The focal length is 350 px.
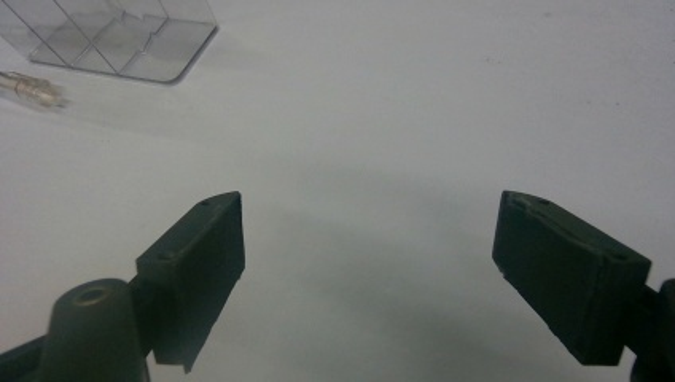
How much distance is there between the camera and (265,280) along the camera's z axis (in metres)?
0.140

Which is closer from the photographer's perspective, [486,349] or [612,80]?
[486,349]

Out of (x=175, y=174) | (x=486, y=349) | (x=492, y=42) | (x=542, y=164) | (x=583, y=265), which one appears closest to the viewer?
(x=583, y=265)

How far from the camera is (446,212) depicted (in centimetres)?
14.6

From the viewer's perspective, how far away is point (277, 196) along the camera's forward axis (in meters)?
0.159

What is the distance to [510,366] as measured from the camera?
11.5 centimetres

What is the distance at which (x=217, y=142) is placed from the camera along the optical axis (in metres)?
0.180

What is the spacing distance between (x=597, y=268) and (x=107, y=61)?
0.274 meters

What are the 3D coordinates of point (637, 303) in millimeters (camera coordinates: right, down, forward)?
(53, 20, 61)

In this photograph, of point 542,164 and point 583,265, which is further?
point 542,164

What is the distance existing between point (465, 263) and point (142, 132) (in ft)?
0.582

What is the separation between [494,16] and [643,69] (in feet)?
0.265

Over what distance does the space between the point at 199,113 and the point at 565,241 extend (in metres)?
0.182

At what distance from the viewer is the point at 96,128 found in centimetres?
19.6

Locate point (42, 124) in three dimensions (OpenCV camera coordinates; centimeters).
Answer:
(-17.5, -3.9, 20.4)

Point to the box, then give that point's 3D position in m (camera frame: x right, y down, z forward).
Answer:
(120, 35), at (-0.150, -0.107, 0.237)

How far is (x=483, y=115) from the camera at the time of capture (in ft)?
0.557

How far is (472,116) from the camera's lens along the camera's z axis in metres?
0.170
